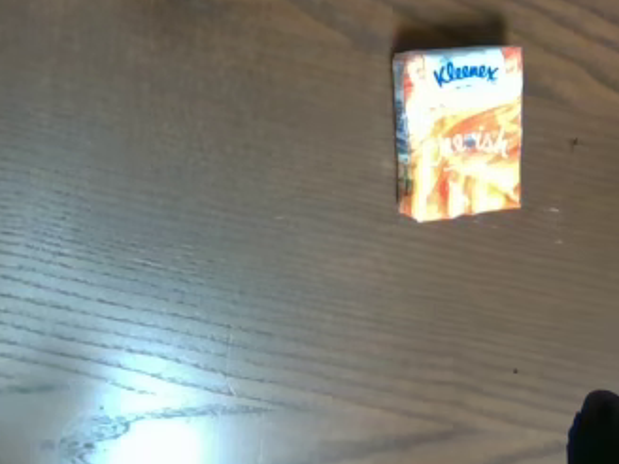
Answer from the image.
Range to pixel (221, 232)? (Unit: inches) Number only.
11.2
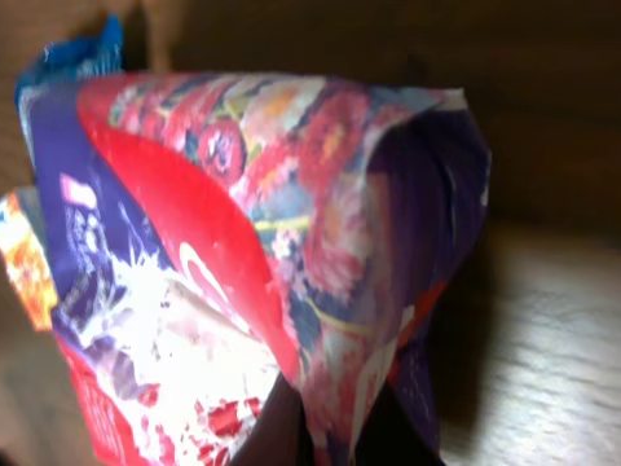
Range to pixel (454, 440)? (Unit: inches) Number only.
5.1
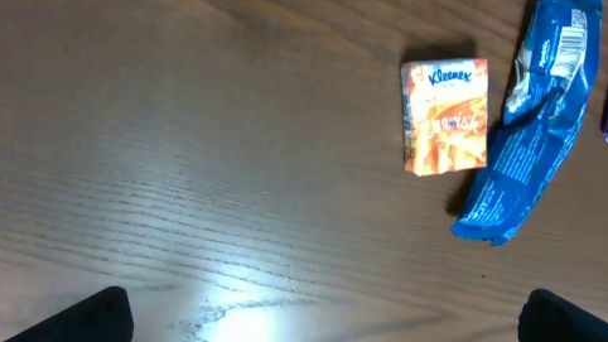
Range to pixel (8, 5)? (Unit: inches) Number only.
9.3
